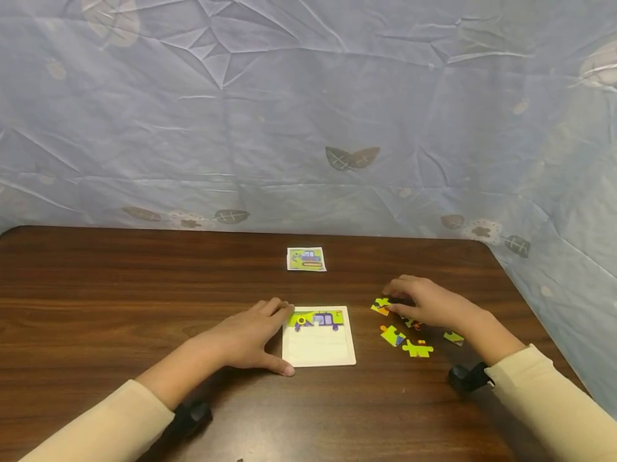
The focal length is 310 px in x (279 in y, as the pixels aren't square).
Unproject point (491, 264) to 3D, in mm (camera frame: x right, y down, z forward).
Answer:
(400, 81, 659)

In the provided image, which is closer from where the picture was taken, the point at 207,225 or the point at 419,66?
the point at 419,66

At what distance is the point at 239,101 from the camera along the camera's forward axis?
433mm

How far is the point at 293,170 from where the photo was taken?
0.531m

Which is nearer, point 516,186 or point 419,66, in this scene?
point 419,66

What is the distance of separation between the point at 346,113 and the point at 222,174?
0.228 m

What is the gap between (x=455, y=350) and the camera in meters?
0.487

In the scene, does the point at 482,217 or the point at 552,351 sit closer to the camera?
the point at 552,351

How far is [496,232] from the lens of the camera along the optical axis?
25.86 inches

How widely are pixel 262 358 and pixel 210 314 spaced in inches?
5.53

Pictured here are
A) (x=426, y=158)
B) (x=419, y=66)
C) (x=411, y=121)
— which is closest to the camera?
(x=419, y=66)

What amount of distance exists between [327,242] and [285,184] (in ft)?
0.611

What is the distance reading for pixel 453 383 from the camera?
0.432 meters

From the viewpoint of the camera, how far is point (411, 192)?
0.586 m

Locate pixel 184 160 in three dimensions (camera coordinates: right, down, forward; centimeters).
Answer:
(-19.6, -12.4, 50.4)

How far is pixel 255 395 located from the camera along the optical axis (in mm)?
415

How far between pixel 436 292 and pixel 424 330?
0.098 meters

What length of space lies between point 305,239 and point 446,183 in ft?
1.017

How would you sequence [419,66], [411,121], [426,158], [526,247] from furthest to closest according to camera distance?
[526,247] → [426,158] → [411,121] → [419,66]

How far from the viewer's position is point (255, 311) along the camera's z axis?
18.05 inches

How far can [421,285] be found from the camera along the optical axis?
479mm

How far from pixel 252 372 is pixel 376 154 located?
412mm

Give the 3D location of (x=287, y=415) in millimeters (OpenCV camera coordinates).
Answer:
(-27, 264, 400)
